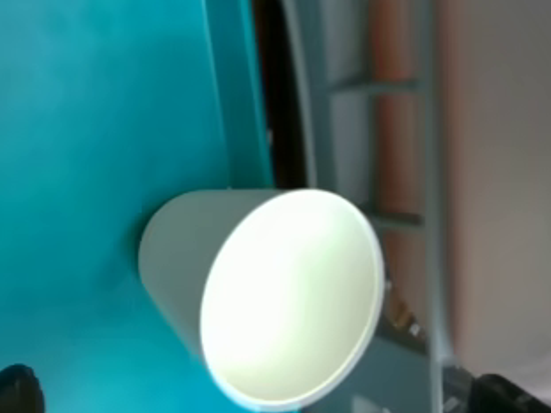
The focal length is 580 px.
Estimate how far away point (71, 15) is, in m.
0.231
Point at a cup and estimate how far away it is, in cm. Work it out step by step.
Pixel: (261, 264)
Edges: (261, 190), (261, 412)
Apparent size = 412 - 190 = 222 px
True size ~ 7.6 cm
Distance = focal length * true size / apparent size = 580 * 7.6 / 222 = 19.9 cm
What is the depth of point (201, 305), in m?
0.185
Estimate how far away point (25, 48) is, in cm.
22.4
